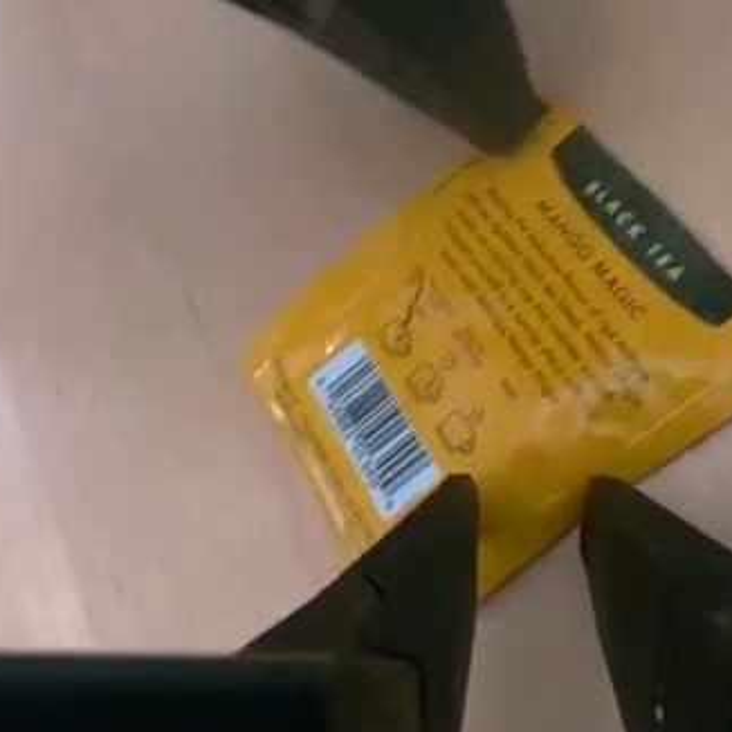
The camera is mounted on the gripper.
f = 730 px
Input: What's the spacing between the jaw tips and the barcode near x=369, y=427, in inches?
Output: 1.3 in
